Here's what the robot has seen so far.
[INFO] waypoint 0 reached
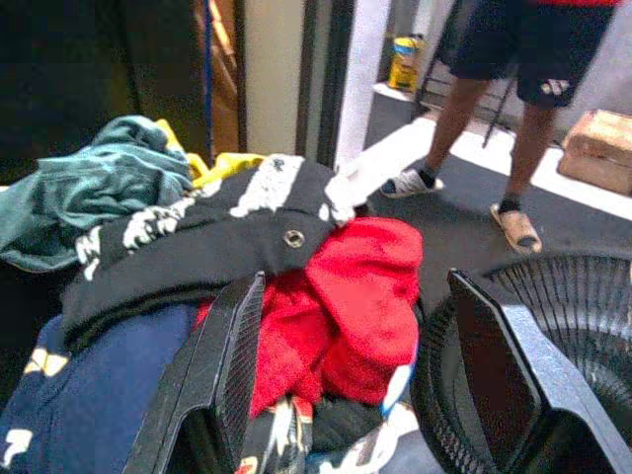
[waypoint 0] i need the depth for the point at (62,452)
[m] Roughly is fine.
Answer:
Around 0.22 metres.
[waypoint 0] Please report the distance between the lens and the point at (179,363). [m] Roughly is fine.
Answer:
The depth is 0.07 metres.
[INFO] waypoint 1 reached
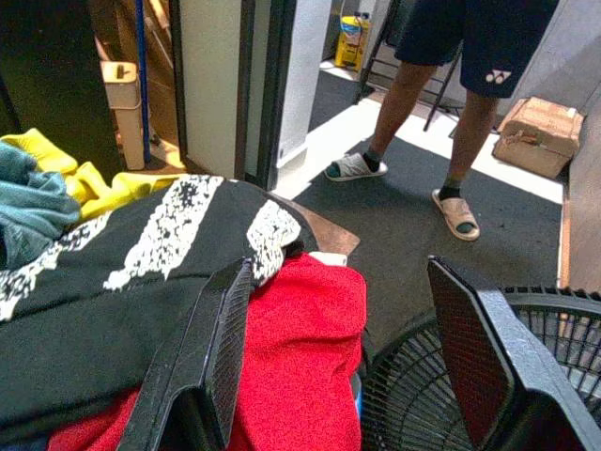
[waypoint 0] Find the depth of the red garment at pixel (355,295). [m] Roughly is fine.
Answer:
That's 0.28 metres.
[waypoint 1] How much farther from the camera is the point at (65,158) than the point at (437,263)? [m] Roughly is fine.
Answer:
Approximately 0.20 metres.
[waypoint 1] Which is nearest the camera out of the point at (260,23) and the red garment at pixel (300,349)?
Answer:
Pretty sure it's the red garment at pixel (300,349).
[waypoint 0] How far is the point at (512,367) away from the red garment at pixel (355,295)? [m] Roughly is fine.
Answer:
Just about 0.21 metres.
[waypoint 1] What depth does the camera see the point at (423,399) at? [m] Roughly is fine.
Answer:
It's 0.36 metres away.
